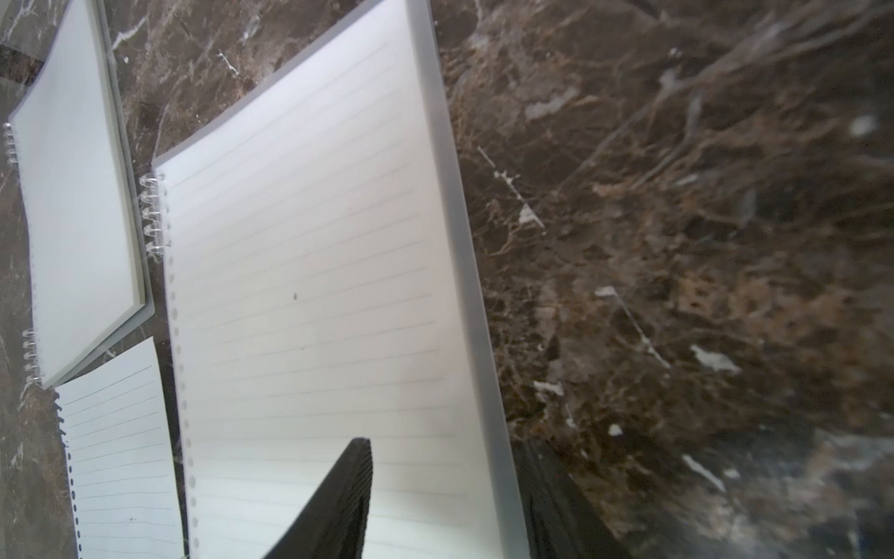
tcp to the large notebook at <330, 342> along the approach axis, how far
Tell me briefly. -> Looks like 45 millimetres.
How far does the hand need to go straight ahead to be even with the smaller notebook at <116, 441>? Tell me briefly. -> About 85 millimetres along the axis.
How far apart sideways are the gripper tips and the smaller notebook at <116, 441>, and in what direction? Tell me briefly. -> Maybe 229 millimetres left.
Need to know: does aligning with the large notebook at <330, 342> require a leftward move of the jaws? Reply YES or NO. -> YES
